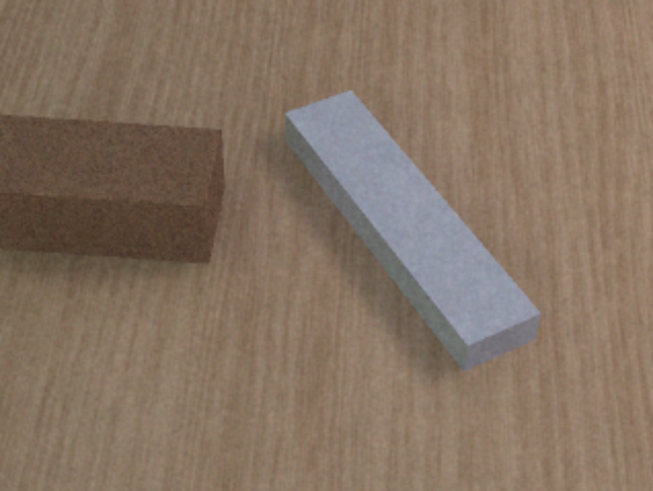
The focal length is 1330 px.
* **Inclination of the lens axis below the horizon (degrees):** 47 degrees
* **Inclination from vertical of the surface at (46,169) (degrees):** 90 degrees
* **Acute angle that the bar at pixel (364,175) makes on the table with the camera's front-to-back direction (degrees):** 30 degrees
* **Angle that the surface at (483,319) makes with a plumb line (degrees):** 90 degrees
